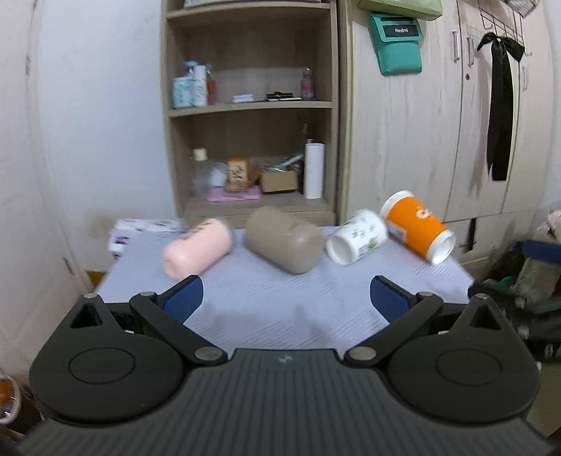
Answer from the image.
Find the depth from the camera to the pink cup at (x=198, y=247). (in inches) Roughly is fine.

14 inches.

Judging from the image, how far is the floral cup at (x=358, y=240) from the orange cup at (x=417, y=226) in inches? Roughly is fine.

5 inches.

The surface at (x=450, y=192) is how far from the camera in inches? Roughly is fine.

30 inches.

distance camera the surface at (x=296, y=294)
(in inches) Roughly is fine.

13 inches.

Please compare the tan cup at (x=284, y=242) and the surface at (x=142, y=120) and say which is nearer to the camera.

The tan cup at (x=284, y=242).

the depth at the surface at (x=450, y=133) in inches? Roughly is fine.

26 inches.

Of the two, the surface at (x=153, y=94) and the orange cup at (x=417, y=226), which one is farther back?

The surface at (x=153, y=94).

